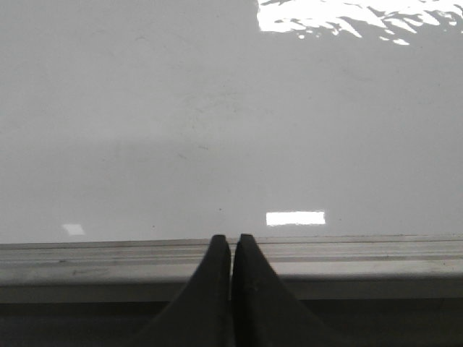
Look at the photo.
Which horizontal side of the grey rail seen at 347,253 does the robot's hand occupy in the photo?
left
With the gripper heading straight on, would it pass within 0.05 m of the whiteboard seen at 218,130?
yep
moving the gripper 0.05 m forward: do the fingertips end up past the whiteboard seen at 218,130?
nope
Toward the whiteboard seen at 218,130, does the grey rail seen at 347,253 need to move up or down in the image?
up
